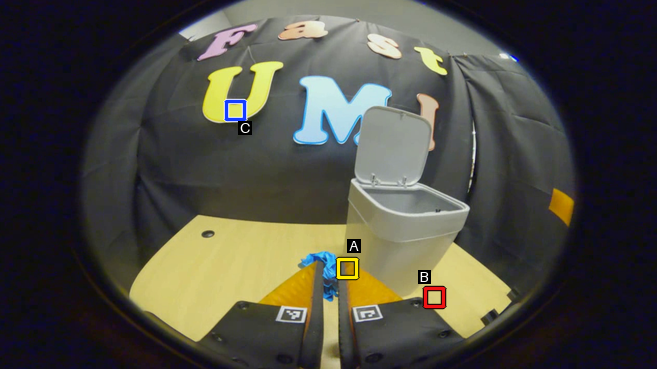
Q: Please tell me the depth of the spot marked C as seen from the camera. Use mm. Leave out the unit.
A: 530
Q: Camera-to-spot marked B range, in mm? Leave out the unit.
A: 301
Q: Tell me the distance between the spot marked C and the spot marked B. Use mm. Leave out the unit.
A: 1016
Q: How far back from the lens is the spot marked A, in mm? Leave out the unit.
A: 121
